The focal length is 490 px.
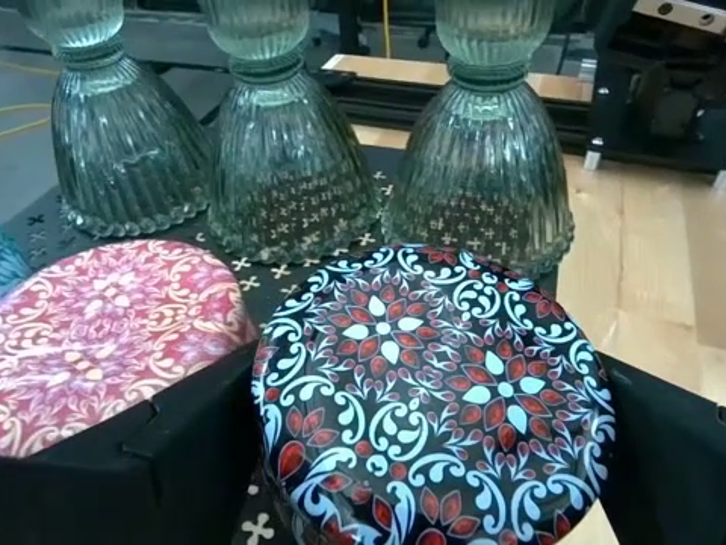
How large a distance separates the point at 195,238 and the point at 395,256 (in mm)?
115

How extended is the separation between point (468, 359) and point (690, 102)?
44.0 cm

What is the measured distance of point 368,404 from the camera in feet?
0.258

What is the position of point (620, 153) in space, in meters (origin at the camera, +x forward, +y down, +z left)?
(0.430, -0.105, -0.229)

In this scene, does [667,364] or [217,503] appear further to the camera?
[667,364]

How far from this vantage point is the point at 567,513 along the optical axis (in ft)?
0.230

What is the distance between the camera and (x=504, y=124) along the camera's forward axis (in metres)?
0.144

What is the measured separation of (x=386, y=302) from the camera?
92 millimetres

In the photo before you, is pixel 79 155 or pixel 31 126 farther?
pixel 31 126

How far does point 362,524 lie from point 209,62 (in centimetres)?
306.1

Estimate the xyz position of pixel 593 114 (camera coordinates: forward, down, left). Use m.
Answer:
(0.467, -0.152, -0.222)

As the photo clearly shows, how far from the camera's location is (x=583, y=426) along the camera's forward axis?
0.078 meters

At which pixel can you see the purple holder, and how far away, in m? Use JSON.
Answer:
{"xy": [433, 395], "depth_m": 0.079}

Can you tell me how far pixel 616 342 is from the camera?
30.6 cm

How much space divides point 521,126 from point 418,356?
92 millimetres

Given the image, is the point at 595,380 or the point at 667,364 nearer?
the point at 595,380

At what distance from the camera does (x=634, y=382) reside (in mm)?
83

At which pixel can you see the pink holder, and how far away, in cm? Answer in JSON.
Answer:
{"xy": [93, 341], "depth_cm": 10.6}

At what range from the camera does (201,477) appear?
0.071 metres
